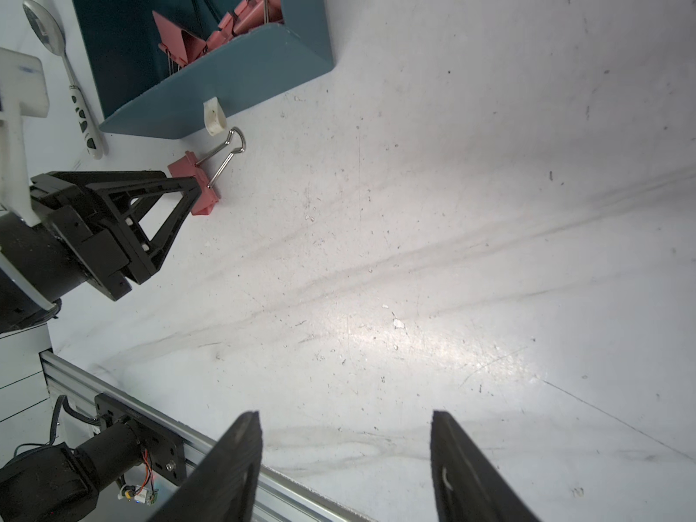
[request] The surface at <322, 95> — depth?
[1] 21.4 centimeters
[2] 181.5 centimeters
[3] 89.0 centimeters
[4] 43.6 centimeters
[reply] 1
[request] What's the camera's distance to the surface at <630, 223>?
[1] 32.6 centimeters
[2] 15.0 centimeters
[reply] 2
[request] Depth to the surface at <460, 202>, please.
[1] 10.0 centimeters
[2] 18.5 centimeters
[reply] 2
[request] Depth comparison between the surface at <659, 373> and the surface at <197, 47>: which is farther?
[1] the surface at <659, 373>
[2] the surface at <197, 47>
[reply] 2
[request] If you measured straight from the surface at <197, 47> to the surface at <460, 202> with a ruler, what would you get?
[1] 15.1 centimeters
[2] 23.3 centimeters
[reply] 2
[request] how far away is the surface at <231, 189> from the camera in this shot
[1] 26.8 centimeters
[2] 47.7 centimeters
[reply] 1
[request] Please estimate how far the surface at <630, 223> lies from the surface at <322, 95>.
[1] 9.3 centimeters
[2] 43.0 centimeters
[3] 20.0 centimeters
[reply] 3
